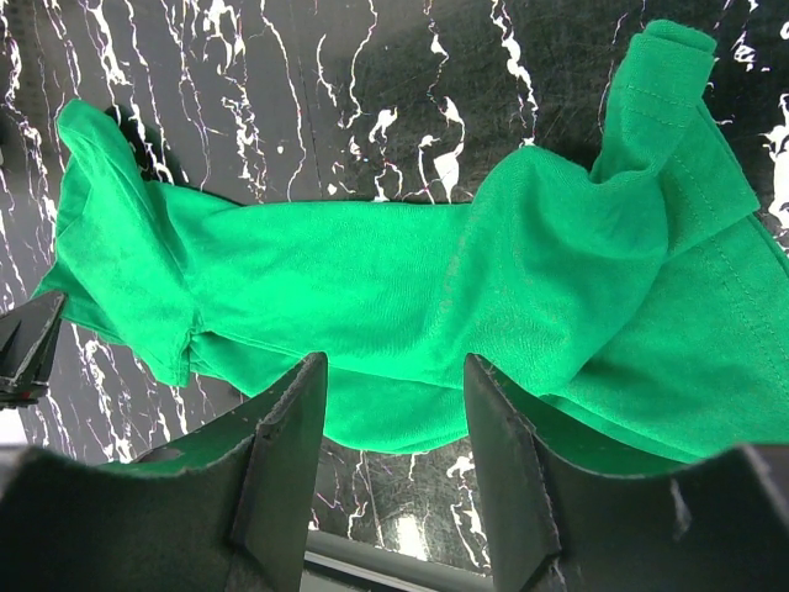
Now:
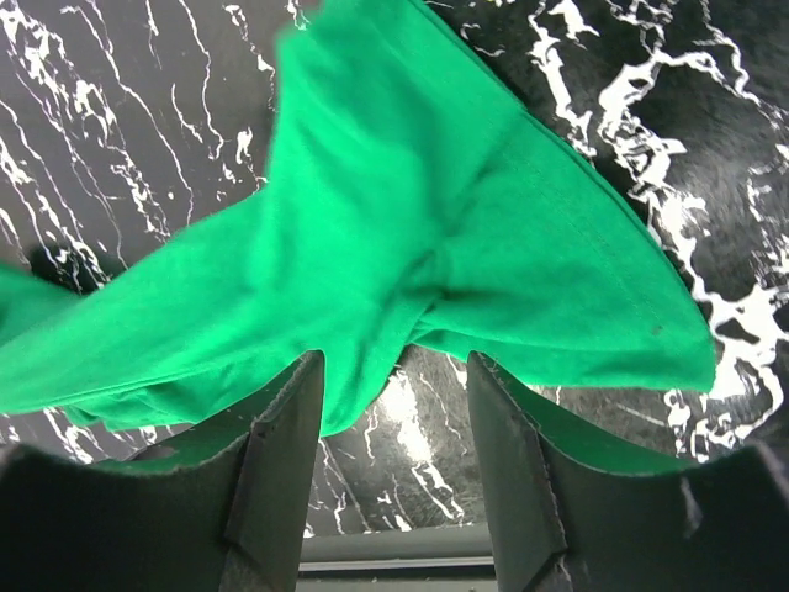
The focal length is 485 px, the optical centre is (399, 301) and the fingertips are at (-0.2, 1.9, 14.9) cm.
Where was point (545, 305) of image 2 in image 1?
[696, 406]
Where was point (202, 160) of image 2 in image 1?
[329, 125]
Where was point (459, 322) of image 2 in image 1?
[587, 397]
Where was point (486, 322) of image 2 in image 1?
[619, 406]
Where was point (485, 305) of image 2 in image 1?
[620, 386]
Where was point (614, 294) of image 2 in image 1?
[783, 416]
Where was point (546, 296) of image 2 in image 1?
[698, 396]
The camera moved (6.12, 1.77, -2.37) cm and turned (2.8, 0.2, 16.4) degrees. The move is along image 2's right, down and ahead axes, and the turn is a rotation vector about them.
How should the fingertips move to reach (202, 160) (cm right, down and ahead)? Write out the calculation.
In image 1: (329, 125)
Lens distortion: small
With the camera's turn undone = (329, 125) rotated by (-2.8, -0.2, -16.4) degrees = (286, 178)
Parallax in x = 286 - 202 = 84 px
Pixels from centre = 286 - 399 = -113 px
Depth = (focal length * move right - pixels from centre * move ahead) / parallax = (485 * 6.12 - (-113) * (-2.37)) / 84 = (2968.2 - 267.81) / 84 = 2700.39 / 84 = 32.1 cm
Right of the camera = (x - centre x) * depth / focal length = (202 - 399) * 32.1 / 485 = -13.0 cm
Down from the camera = (y - centre y) * depth / focal length = (160 - 301) * 32.1 / 485 = -9.3 cm
From the fingertips = (right, down, depth) - fingertips = (-13.0, -9.3, 32.1) - (-0.2, 1.9, 14.9) = (-12.8, -11.2, 17.2) cm
Between the fingers? no
